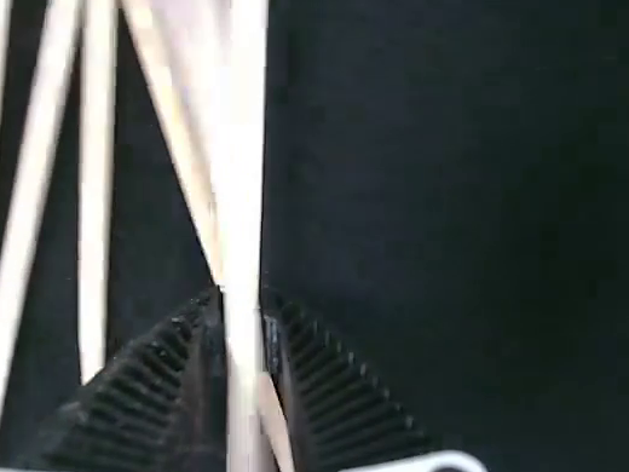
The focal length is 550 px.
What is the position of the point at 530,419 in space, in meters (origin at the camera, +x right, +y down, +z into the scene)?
(0.061, 0.052, 0.161)

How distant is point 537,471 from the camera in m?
0.17

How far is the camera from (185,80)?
0.397 ft

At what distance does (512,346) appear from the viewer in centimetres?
15.4

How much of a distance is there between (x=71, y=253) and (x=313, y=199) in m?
0.06

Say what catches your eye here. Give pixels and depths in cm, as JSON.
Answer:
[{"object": "held chopstick", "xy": [246, 132], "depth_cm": 11.4}]

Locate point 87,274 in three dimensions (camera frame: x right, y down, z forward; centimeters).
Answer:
(-5.5, 0.9, 13.1)

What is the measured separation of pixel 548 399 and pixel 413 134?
0.284ft

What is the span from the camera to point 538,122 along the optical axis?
13.6cm

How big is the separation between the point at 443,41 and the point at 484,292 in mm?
64

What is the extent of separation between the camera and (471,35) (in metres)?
0.13

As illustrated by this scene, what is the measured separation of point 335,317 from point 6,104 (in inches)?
3.67

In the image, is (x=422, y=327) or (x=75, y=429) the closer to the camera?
(x=75, y=429)

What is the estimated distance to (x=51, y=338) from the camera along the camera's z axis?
13.5cm

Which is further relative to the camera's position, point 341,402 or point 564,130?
point 564,130

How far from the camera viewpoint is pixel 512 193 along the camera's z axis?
5.54 inches

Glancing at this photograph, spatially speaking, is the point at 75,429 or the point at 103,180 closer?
the point at 75,429

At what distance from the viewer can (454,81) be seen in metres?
0.13
